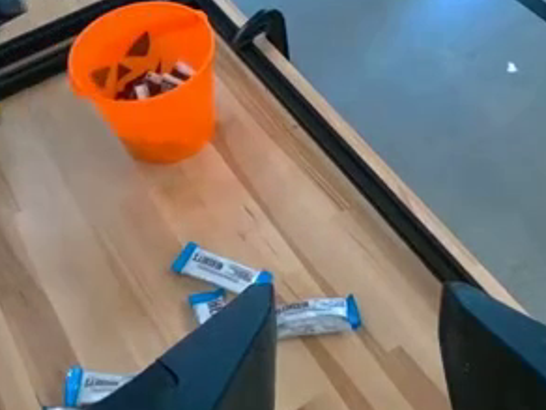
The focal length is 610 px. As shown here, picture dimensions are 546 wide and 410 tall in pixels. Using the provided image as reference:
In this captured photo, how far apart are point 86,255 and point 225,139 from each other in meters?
0.196

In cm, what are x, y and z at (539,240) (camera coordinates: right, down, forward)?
(69.8, 9.3, 154.4)

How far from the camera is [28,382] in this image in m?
0.556

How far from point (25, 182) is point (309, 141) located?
0.318 metres

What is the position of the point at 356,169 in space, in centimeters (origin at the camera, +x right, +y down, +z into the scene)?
(9.0, -3.8, 64.3)

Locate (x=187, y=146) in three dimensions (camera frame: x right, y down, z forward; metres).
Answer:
(-0.091, -0.063, 0.668)

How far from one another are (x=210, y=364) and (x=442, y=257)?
0.529 meters

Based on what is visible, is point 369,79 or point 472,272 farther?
point 369,79

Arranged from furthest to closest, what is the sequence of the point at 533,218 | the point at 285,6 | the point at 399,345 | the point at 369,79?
the point at 285,6 > the point at 369,79 > the point at 533,218 > the point at 399,345

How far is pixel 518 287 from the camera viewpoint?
1.478 metres

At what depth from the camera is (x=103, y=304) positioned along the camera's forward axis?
593 millimetres

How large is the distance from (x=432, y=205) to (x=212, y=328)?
1.613 metres

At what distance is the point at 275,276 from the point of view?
0.592 meters

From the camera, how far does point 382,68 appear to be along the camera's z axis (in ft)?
6.356

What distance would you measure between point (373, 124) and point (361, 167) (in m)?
1.204

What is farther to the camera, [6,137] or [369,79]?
[369,79]

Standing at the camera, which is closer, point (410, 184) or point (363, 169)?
point (363, 169)

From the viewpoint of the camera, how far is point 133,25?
0.673 m

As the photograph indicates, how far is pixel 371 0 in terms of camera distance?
2130 mm

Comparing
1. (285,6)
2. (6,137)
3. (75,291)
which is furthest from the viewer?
(285,6)

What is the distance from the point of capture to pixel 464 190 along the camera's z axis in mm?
1652

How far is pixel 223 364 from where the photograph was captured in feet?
0.241

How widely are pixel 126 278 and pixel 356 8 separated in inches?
68.60
